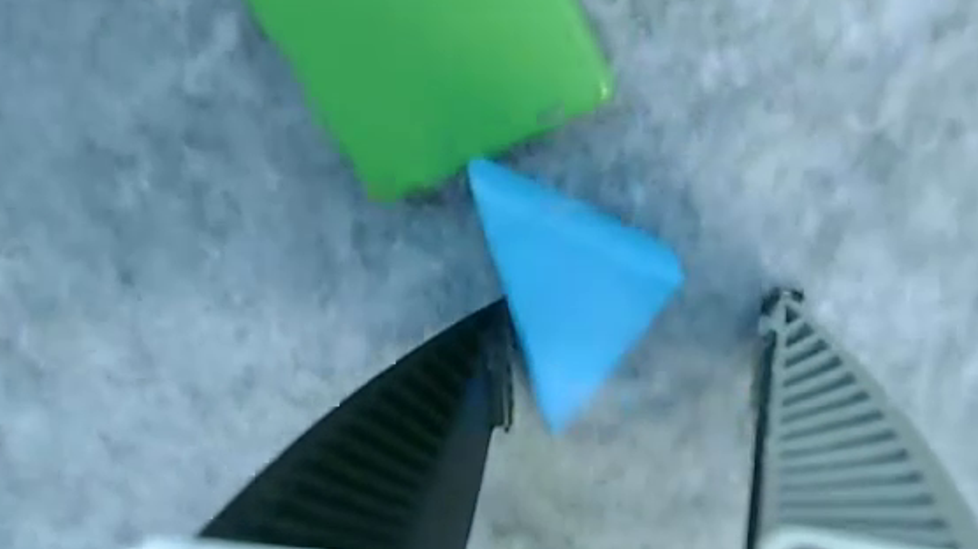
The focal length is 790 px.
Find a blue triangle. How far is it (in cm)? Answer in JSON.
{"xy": [576, 284], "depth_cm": 10.9}
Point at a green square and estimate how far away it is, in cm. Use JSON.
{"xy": [416, 6], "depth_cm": 9.5}
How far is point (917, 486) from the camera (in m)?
0.085
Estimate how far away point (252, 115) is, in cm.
11.3
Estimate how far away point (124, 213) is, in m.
0.121
